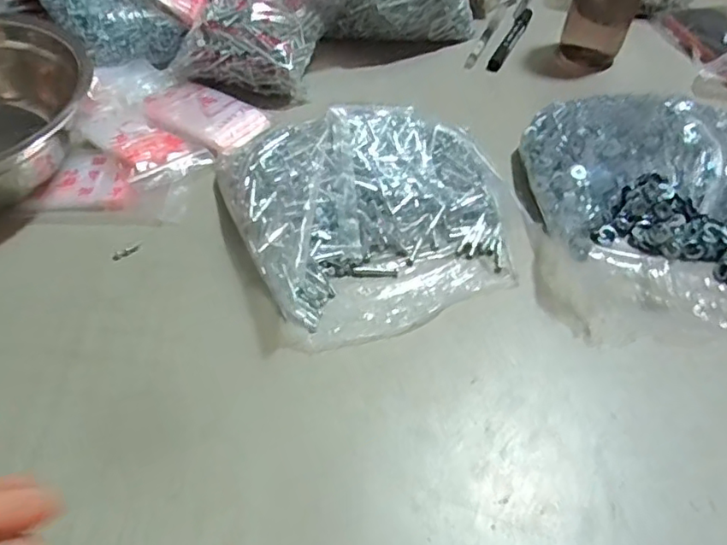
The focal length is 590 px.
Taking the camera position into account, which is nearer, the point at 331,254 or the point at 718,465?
the point at 718,465

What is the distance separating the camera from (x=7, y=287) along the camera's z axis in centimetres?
42.3

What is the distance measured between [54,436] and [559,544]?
0.298 metres

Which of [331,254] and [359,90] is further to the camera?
[359,90]

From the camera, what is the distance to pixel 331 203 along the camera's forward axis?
0.443m

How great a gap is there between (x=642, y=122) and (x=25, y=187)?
503 mm

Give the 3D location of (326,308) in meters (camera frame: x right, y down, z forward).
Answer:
(-0.026, 0.026, 0.416)

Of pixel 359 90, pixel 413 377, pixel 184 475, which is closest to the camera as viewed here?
pixel 184 475

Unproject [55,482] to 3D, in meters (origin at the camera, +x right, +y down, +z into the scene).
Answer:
(-0.174, 0.119, 0.334)

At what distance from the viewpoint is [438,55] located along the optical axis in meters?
0.665

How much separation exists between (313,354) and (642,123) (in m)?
0.333

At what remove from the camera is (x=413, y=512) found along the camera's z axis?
1.110 feet

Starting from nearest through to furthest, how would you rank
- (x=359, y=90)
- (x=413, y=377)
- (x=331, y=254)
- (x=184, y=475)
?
1. (x=184, y=475)
2. (x=413, y=377)
3. (x=331, y=254)
4. (x=359, y=90)

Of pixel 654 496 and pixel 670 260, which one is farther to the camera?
pixel 670 260

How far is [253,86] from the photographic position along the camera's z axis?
1.888 feet

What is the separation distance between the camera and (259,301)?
0.416 m

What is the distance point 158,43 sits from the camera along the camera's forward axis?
0.588 m

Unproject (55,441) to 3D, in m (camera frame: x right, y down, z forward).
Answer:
(-0.182, 0.100, 0.349)

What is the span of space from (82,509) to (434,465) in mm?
201

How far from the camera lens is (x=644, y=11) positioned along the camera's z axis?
736 millimetres

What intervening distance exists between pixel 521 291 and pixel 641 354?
91mm

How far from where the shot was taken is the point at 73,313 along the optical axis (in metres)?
0.411

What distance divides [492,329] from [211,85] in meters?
0.362
